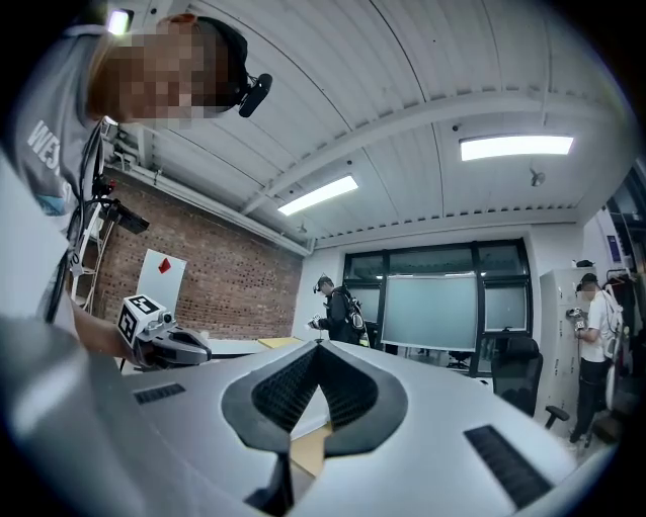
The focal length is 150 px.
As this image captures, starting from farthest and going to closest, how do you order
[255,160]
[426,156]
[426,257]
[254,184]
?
[426,257] > [254,184] > [255,160] > [426,156]

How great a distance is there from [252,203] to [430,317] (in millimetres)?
3579

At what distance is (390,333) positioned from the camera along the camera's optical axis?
252.3cm

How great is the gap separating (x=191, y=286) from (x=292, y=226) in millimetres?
2276

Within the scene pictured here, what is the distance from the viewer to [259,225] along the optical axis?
2699 mm

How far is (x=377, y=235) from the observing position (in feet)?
9.456

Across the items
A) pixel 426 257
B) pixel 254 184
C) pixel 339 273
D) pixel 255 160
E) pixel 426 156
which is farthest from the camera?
pixel 339 273

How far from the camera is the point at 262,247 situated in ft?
10.303

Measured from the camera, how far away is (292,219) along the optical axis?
305.8cm

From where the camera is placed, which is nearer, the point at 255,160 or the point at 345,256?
the point at 255,160

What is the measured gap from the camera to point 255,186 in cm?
220.8

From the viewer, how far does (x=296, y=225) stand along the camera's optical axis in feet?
10.735

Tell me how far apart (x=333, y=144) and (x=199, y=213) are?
2.404 meters

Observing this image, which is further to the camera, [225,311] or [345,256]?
[345,256]

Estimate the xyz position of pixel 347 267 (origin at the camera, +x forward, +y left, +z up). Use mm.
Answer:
(3560, -580, -214)

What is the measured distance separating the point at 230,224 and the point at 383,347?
12.089ft

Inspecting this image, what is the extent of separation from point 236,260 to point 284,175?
1.781 meters

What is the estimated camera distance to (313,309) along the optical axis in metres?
3.351

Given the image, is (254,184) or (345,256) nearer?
(254,184)

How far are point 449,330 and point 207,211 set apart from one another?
460.9 cm

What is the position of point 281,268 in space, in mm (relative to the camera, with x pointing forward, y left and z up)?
(3478, 948, -233)

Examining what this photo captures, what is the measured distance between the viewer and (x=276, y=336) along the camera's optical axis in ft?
10.368

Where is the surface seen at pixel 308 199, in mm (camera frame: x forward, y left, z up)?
(1870, 184, 740)
